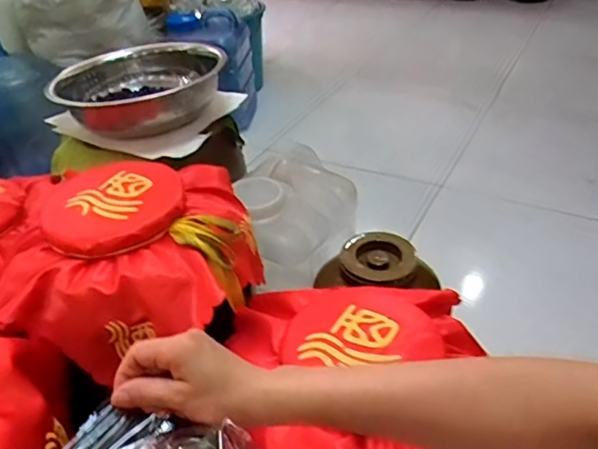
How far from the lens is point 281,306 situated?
691 mm

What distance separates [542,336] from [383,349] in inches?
50.15

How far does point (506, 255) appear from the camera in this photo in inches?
58.91

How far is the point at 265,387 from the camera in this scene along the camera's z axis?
358mm

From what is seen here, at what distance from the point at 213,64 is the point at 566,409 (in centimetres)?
84.8

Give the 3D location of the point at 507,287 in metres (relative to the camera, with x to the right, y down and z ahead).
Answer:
(0.631, 0.189, 1.605)

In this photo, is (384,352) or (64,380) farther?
(64,380)

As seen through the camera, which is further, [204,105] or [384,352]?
[204,105]

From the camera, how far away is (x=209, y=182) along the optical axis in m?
0.791

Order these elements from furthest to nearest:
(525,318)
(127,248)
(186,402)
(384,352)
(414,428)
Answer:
(525,318) > (127,248) > (384,352) > (186,402) > (414,428)

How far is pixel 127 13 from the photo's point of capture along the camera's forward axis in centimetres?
149.9

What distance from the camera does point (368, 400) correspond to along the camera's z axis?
0.338 m

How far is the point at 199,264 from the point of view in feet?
2.181

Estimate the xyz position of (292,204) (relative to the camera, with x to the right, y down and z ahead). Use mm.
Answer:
(-10, -34, 890)

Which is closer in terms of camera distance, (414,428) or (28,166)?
(414,428)

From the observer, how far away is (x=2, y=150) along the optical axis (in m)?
1.406

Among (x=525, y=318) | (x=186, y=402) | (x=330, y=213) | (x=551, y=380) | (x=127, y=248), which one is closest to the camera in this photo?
(x=551, y=380)

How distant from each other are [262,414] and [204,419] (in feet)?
0.135

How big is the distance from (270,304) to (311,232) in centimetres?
23.0

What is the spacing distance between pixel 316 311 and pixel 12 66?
4.024 ft

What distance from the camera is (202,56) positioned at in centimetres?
98.4

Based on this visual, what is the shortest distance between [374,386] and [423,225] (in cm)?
130.5

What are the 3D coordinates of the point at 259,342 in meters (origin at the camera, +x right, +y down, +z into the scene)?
(-0.047, 0.142, 0.641)
